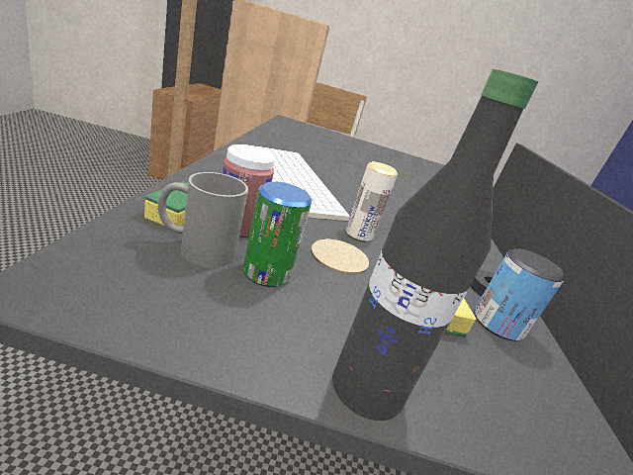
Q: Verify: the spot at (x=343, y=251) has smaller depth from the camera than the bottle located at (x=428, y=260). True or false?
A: False
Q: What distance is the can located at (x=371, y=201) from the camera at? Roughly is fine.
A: Maybe 63 cm.
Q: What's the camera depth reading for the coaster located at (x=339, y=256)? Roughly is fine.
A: Close to 59 cm.
